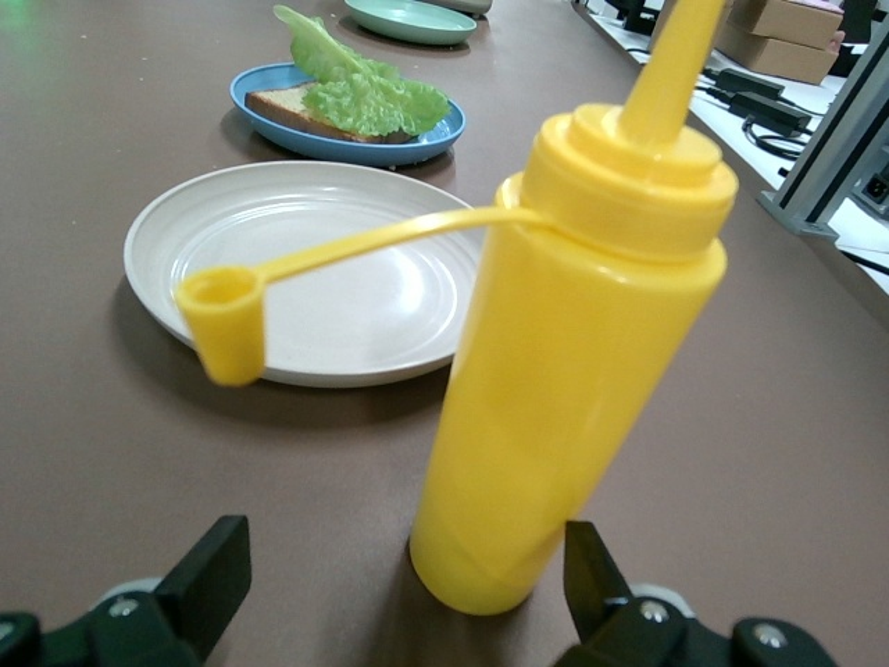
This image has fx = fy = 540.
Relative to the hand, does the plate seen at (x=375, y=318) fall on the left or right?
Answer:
Left.
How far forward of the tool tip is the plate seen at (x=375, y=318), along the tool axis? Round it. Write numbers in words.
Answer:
Eleven centimetres.
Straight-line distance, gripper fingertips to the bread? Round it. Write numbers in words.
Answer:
Thirty-eight centimetres.
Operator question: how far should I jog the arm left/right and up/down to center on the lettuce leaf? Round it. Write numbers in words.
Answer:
Five centimetres to the left, then twenty-two centimetres up.
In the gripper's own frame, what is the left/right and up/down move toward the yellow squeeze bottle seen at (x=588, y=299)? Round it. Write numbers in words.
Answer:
Three centimetres to the right, then seven centimetres up.
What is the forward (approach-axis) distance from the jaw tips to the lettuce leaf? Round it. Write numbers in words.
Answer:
Twenty-nine centimetres.
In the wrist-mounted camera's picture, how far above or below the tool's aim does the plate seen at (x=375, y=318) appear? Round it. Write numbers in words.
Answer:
Six centimetres up.
